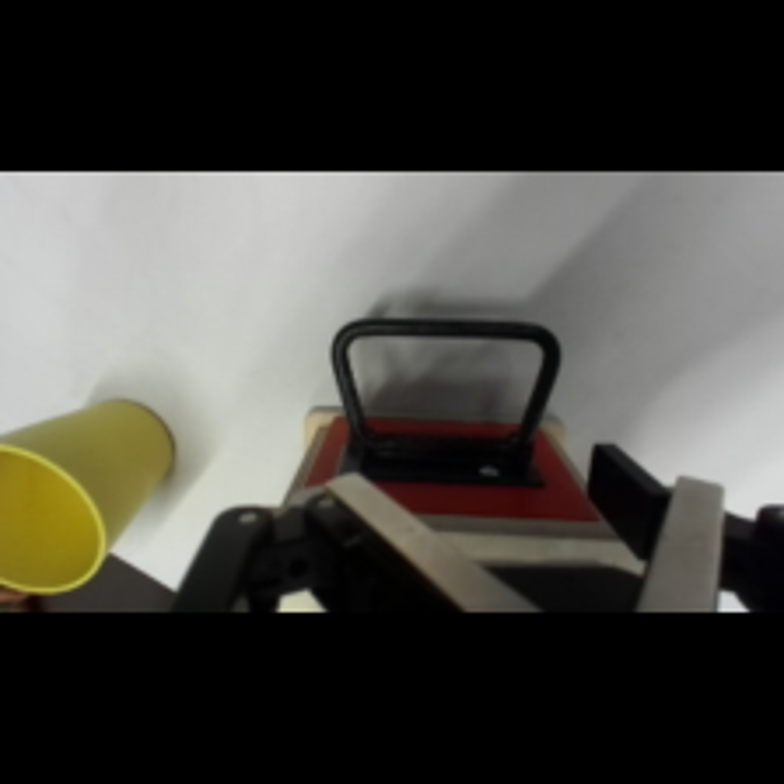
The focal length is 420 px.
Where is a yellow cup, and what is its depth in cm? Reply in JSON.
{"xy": [64, 519], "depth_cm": 23.5}
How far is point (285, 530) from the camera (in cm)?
10.5
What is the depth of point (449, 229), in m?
0.213
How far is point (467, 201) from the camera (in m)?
0.208
